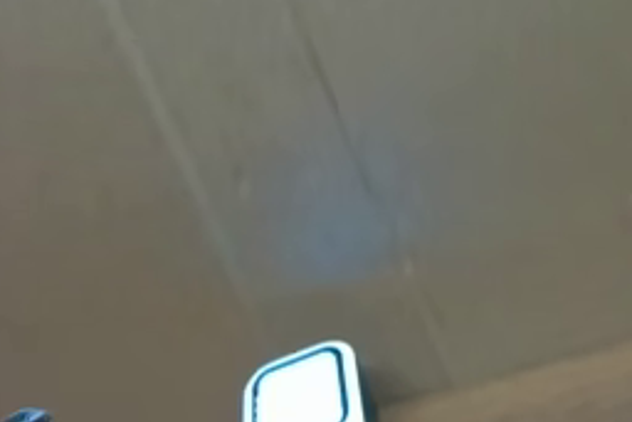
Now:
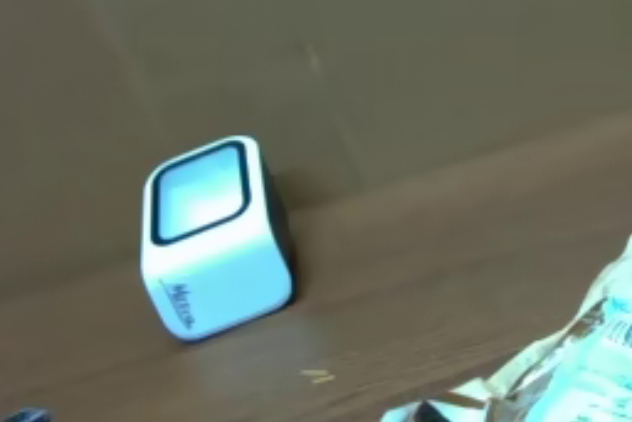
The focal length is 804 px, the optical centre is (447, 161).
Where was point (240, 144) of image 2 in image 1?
[337, 350]
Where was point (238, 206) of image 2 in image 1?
[337, 418]
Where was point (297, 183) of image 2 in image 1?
[386, 379]
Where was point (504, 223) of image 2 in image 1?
out of view
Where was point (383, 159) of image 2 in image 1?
[471, 360]
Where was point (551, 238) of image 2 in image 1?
out of view
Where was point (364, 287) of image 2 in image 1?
out of view
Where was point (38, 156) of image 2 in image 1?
[142, 351]
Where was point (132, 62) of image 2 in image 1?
[236, 267]
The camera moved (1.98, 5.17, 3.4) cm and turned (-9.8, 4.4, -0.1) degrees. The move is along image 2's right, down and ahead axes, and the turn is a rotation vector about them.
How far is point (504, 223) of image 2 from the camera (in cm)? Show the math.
Match in image 1: out of view, so can't triangulate
Estimated depth ~ 52.8 cm
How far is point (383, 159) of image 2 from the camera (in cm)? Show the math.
Match in image 1: (471, 360)
Lens distortion: small
Corrected for the turn = (471, 360) rotated by (9.8, -4.4, 0.1) degrees = (409, 219)
Shift in y = 219 - 159 = 60 px
Pixels from centre = 219 - 161 = 58 px
Depth = (focal length * move down - pixels from centre * move ahead) / shift = (804 * 5.17 - 58 * 3.4) / 60 = (4156.68 - 197.2) / 60 = 3959.48 / 60 = 66.0 cm
